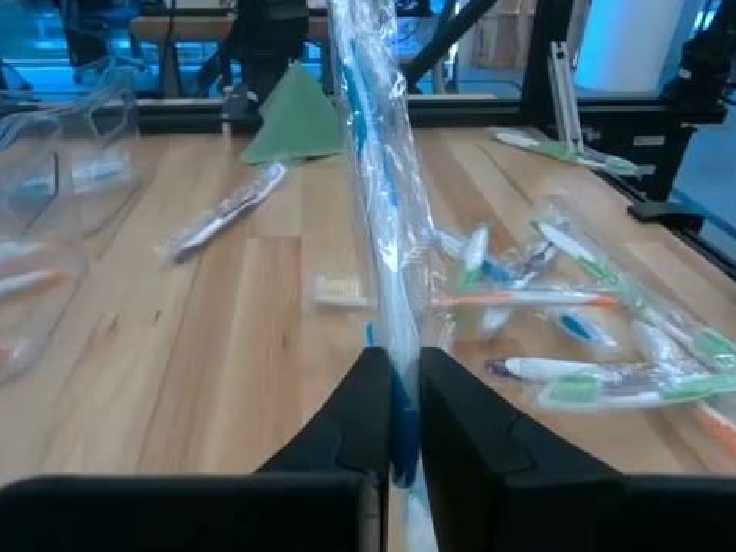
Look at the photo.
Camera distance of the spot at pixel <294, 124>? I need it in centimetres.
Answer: 57.4
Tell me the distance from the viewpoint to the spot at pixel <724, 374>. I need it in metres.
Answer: 0.261
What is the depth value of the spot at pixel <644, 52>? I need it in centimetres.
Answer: 353.7
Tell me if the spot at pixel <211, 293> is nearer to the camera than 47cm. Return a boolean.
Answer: true
